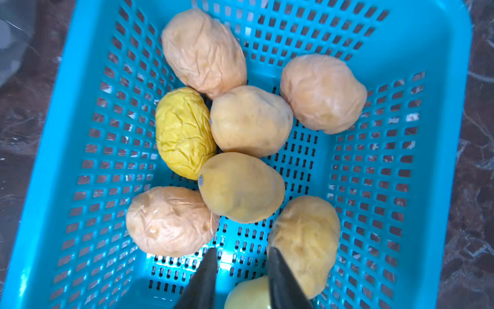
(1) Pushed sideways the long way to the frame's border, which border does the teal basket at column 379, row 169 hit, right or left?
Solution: left
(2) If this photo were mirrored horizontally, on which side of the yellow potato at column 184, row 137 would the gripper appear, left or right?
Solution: left
